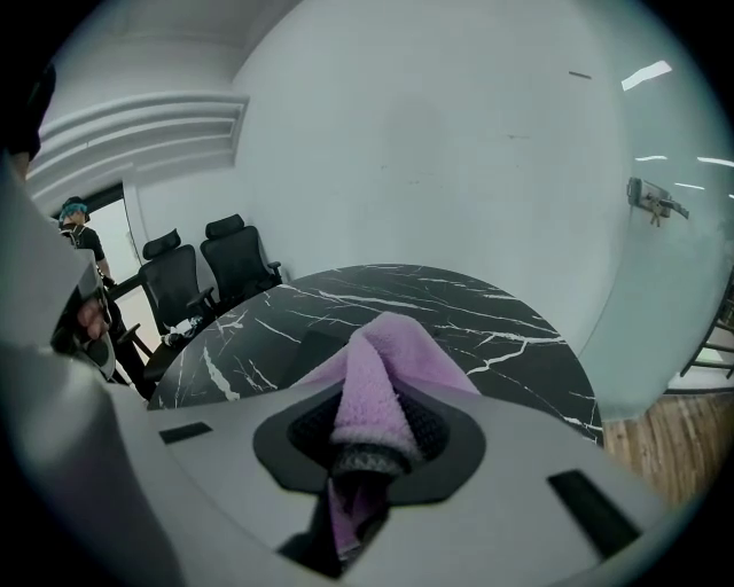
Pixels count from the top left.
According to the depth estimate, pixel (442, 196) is 56 centimetres from the camera.
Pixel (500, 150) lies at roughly 38 centimetres from the camera.
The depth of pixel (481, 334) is 26 centimetres.
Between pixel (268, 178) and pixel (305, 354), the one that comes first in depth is pixel (305, 354).
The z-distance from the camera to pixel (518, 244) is 47 centimetres.
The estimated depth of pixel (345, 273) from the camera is 59 centimetres.
